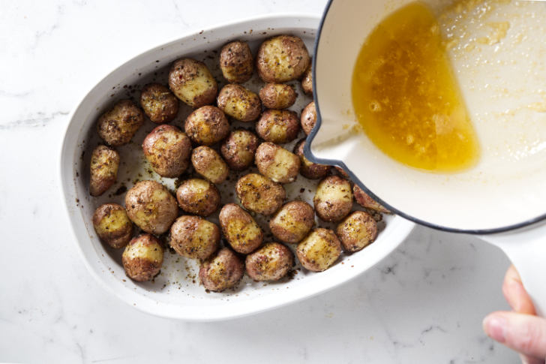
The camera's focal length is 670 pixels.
- I need the actual distance from the white ceramic baking dish located at x=175, y=267 to the golden brown potato located at x=151, y=206, not the on-screen one.
- Approx. 6.5 centimeters
- I need the actual distance from the spot at x=367, y=305 to the spot at x=486, y=123, not the on-screen one.
- Approx. 20.2 centimeters
- I need the actual distance from the spot at x=302, y=170 to the spot at x=334, y=55, not the on-screen one.
- Approx. 12.4 centimeters
- Of the two, the spot at x=334, y=55 and the spot at x=367, y=305, which one is farther back?
- The spot at x=367, y=305
- I'd like the distance from the camera to the spot at x=486, y=123.
- Approx. 55.5 centimeters
